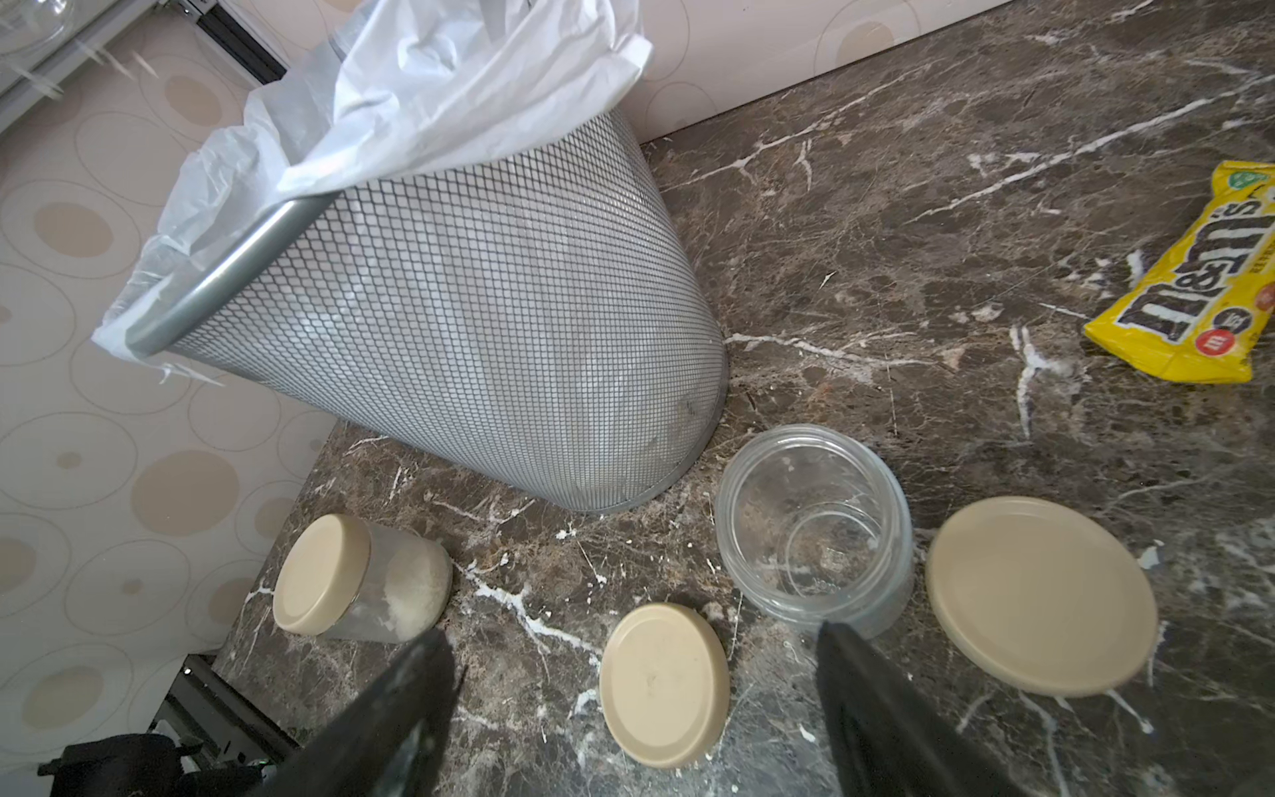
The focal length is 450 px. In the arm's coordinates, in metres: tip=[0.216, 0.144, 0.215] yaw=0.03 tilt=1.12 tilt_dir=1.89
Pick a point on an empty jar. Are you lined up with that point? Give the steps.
Empty jar: pixel (814, 525)
Going straight down, the gripper lands at: (824, 689)
Gap right in the picture: about 0.012 m, after correcting for the viewing angle (in raw pixels, the point is left of the landing spot)
Gap up in the picture: about 0.083 m
Picture right, in the arm's axes = (cos(yaw), sin(yaw)) = (cos(0.03), sin(0.03)) = (1.000, 0.030)
Picture up, in the arm's axes = (-sin(yaw), cos(yaw)) = (-0.030, 1.000)
Move = gap right * picture right + gap up * picture up = 0.012 * (1.000, 0.030) + 0.083 * (-0.030, 1.000) = (0.010, 0.083) m
Goal = tip + move = (0.216, 0.144) + (0.010, 0.083) = (0.226, 0.227) m
Distance to move = sqrt(0.010^2 + 0.083^2) = 0.084 m
Lined up (within 0.02 m)? 0.084 >= 0.02, so no
